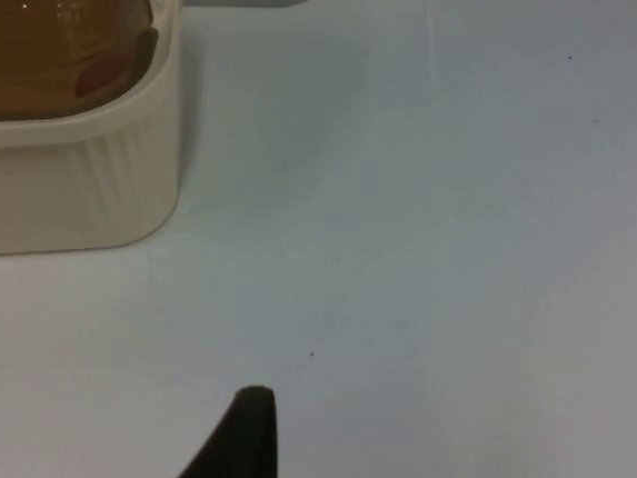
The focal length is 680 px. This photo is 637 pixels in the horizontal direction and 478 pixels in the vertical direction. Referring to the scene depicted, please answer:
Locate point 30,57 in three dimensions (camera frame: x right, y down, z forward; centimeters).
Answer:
(-16.8, -10.6, 39.7)

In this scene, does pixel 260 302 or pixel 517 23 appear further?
pixel 517 23

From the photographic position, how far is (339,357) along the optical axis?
1.439ft

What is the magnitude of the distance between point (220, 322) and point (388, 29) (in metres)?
0.386

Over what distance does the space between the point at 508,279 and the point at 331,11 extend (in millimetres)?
375

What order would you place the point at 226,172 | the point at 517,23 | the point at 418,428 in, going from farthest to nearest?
the point at 517,23 > the point at 226,172 > the point at 418,428

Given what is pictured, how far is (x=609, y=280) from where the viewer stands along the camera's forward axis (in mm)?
483

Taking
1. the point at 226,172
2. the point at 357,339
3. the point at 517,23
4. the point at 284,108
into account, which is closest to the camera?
the point at 357,339

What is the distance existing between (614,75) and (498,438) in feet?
1.314

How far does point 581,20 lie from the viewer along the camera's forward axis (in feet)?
2.325

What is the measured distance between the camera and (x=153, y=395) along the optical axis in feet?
1.378

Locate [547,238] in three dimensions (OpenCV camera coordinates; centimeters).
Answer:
(17.0, 0.0, 50.9)

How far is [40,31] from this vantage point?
0.401m

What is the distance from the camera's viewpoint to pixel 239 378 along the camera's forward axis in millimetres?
428

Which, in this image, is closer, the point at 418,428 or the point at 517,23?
the point at 418,428

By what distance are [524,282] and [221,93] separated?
1.047 feet

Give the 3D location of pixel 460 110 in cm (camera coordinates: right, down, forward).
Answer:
(12.6, -11.4, 60.9)

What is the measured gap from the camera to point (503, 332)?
45.3 centimetres

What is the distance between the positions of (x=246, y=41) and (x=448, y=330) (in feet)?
1.243

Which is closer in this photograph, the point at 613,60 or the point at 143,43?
the point at 143,43

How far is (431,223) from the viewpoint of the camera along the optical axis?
518 millimetres

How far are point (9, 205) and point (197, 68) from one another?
261 mm

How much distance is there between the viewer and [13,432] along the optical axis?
0.403 metres
